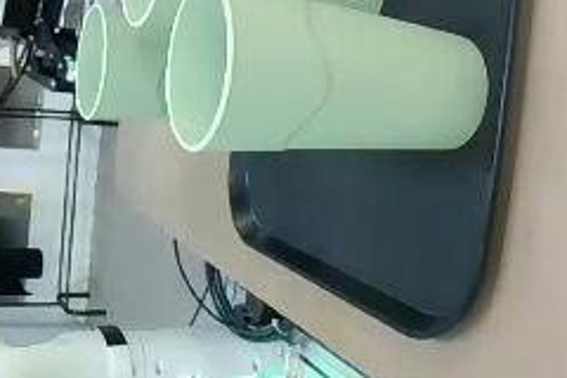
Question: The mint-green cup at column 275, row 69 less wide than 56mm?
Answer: no

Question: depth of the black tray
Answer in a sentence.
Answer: I'd estimate 537mm.

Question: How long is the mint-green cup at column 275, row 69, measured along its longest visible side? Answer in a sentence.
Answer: I'd put the mint-green cup at column 275, row 69 at 170mm.

